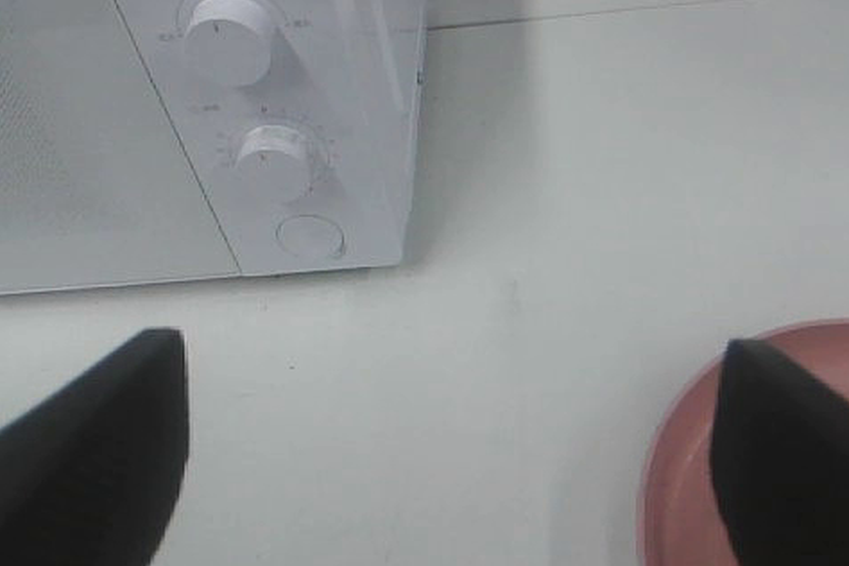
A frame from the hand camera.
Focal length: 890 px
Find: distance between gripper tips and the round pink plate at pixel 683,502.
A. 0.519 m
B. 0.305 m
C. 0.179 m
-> B.
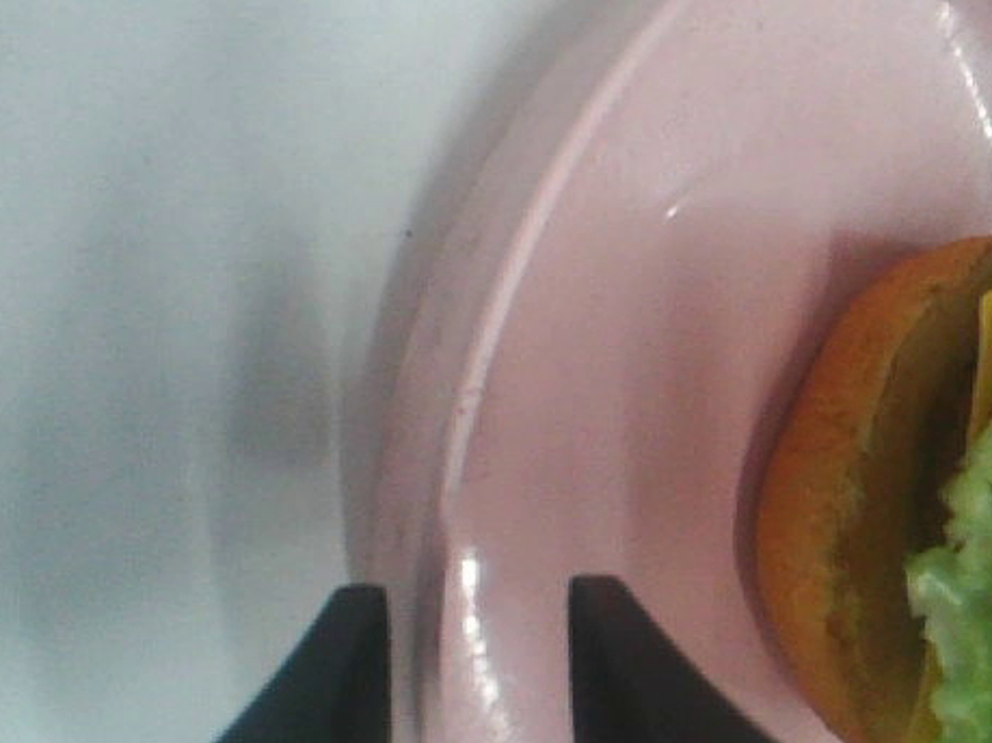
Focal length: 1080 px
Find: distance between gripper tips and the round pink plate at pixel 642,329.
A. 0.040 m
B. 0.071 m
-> B.
